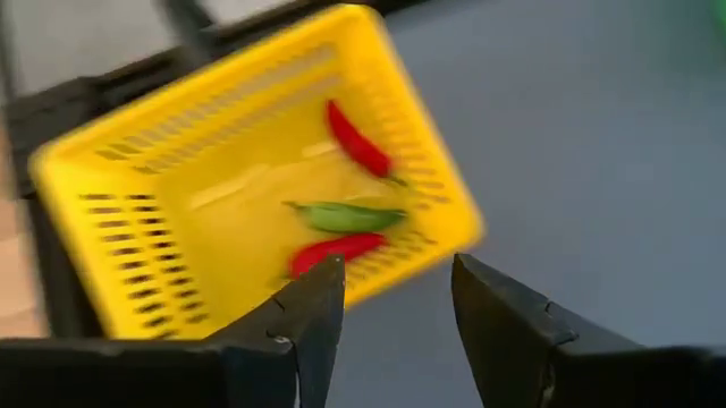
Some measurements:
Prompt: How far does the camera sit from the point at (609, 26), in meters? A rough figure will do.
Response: 0.21 m

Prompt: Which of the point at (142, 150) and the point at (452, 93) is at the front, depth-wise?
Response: The point at (142, 150)

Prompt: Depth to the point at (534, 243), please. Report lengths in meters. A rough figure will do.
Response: 0.20 m

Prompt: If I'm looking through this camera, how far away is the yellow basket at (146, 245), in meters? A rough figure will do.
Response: 0.19 m

